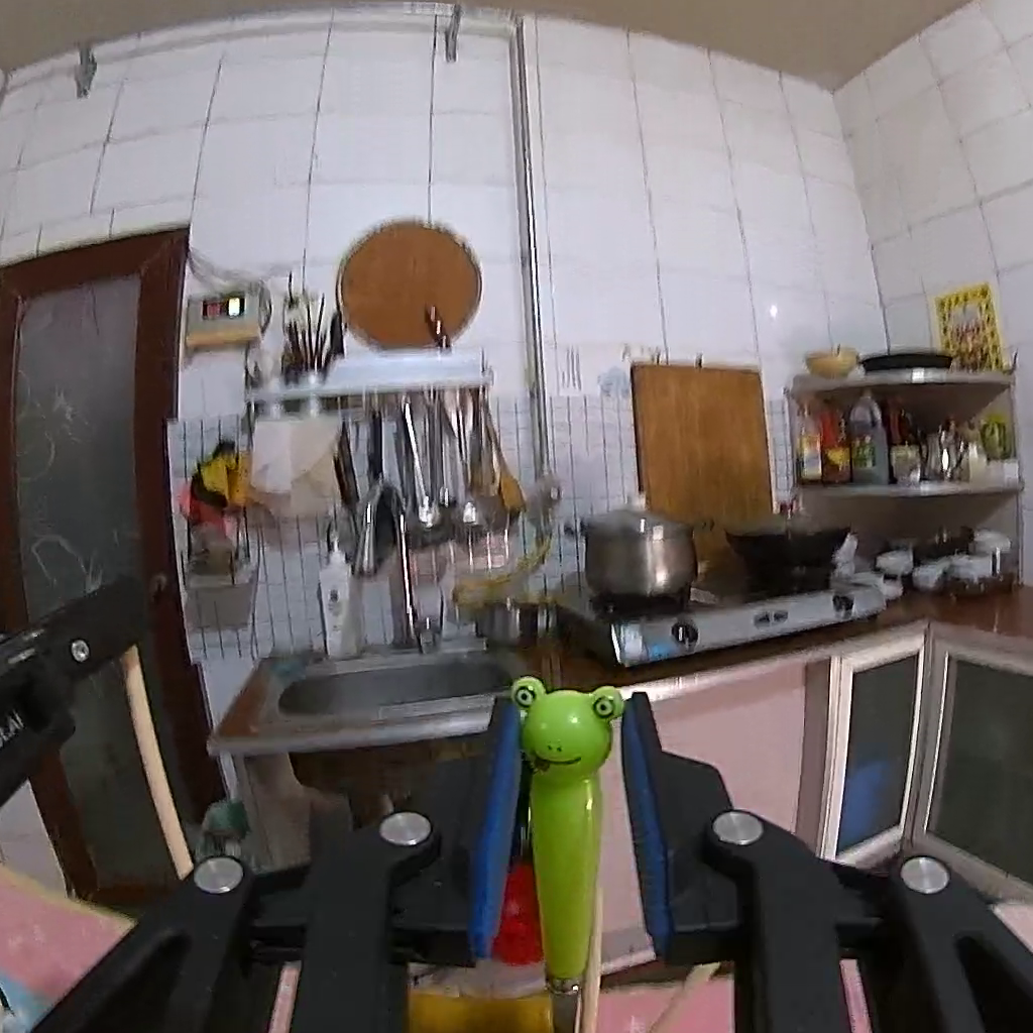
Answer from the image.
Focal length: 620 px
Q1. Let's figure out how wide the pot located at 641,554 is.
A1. Looks like 23.0 cm.

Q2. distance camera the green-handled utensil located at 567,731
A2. Its depth is about 11.4 cm.

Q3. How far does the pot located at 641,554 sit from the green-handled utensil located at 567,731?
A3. ~115.4 cm

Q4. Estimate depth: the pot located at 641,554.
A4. Roughly 125.9 cm.

